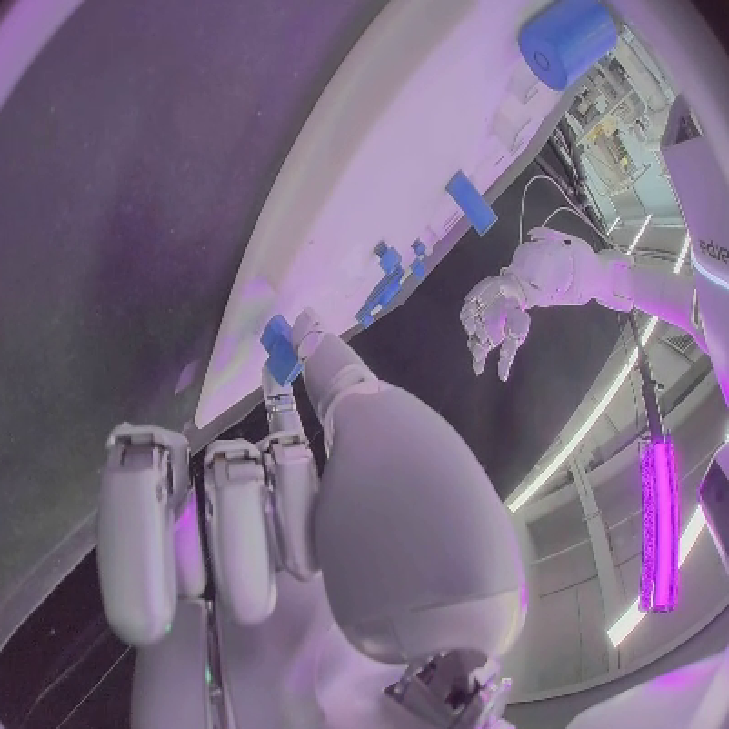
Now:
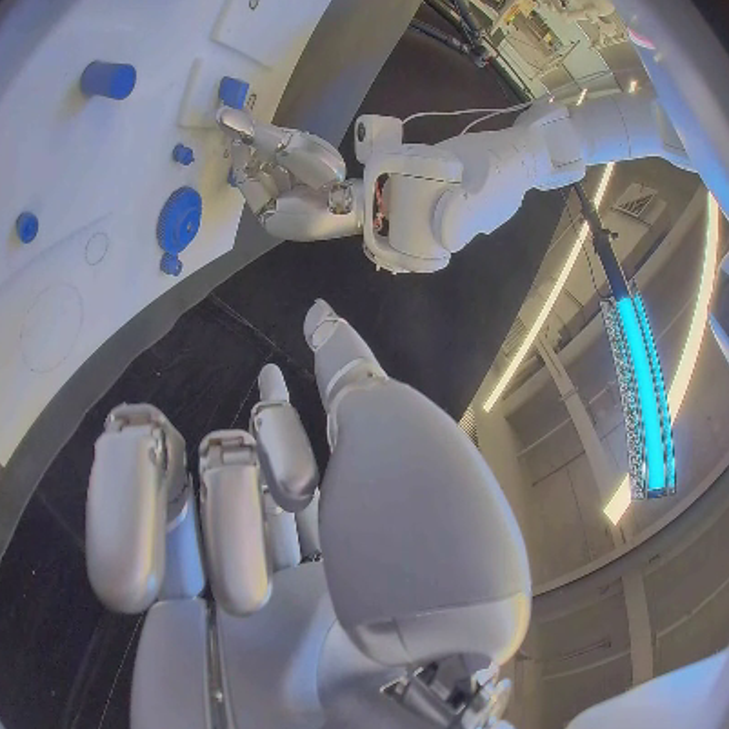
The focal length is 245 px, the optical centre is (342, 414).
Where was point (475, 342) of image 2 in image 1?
[520, 447]
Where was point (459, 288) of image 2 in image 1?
[516, 394]
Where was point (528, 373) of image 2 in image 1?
[556, 485]
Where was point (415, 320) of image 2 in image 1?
[473, 413]
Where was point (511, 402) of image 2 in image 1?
[536, 510]
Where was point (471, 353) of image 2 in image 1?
[515, 456]
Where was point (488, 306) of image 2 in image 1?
[537, 417]
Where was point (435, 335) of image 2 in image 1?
[487, 431]
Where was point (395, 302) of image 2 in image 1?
[460, 392]
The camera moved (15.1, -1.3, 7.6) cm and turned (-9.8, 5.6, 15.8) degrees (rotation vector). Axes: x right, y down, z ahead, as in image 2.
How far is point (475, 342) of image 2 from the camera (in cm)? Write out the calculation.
In image 1: (520, 447)
Lens distortion: too large to triangulate
Depth ≈ 111.1 cm
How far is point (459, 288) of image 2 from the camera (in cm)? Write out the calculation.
In image 1: (516, 394)
Lens distortion: too large to triangulate
Depth ≈ 99.3 cm
